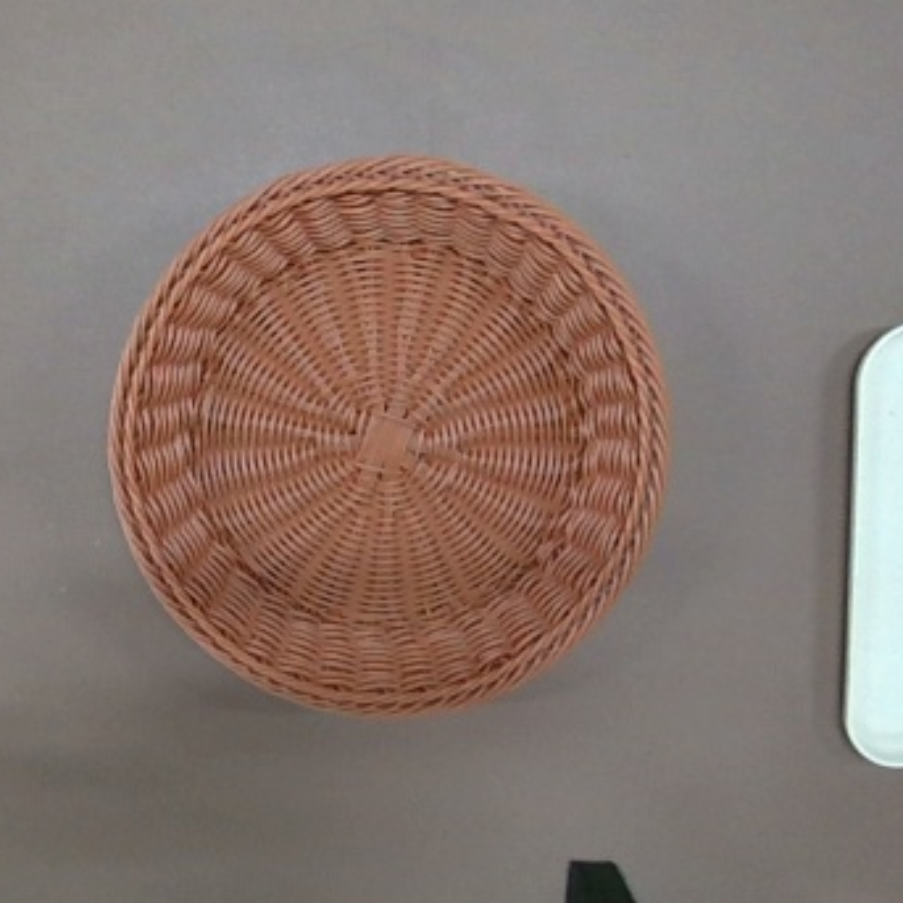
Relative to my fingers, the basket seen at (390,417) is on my right.
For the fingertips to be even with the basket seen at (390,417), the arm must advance 42.7cm.
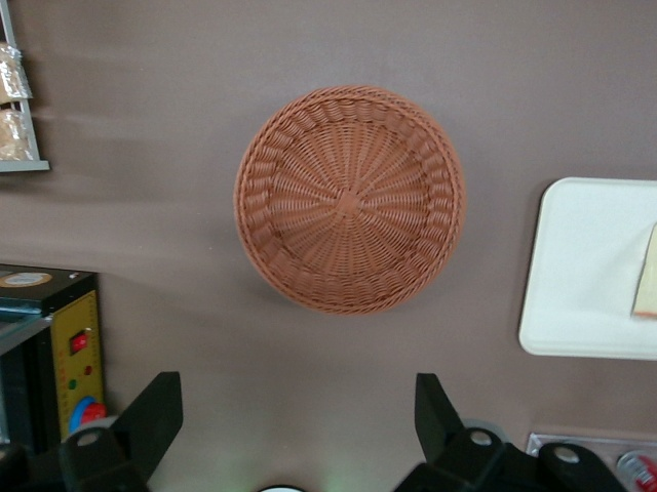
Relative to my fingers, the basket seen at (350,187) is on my right.
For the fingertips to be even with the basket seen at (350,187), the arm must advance 39.8cm.
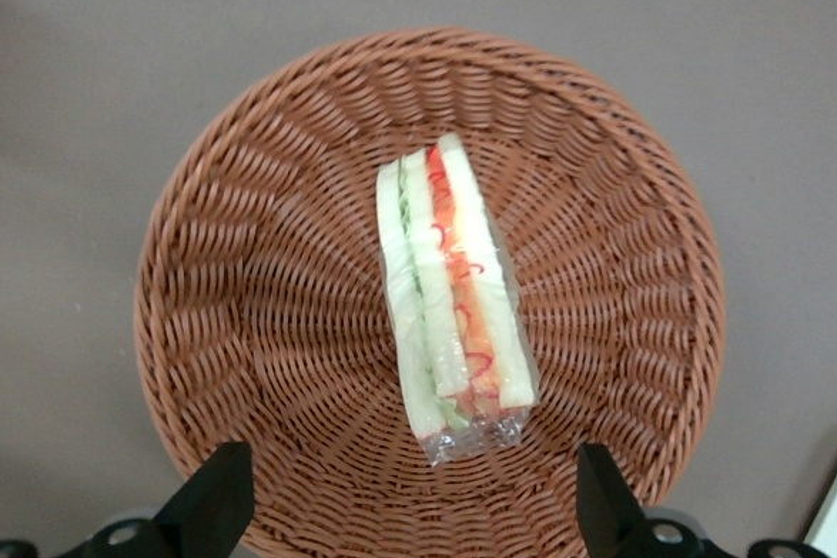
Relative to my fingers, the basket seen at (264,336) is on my left.
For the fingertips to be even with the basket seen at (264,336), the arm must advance 15.5cm.
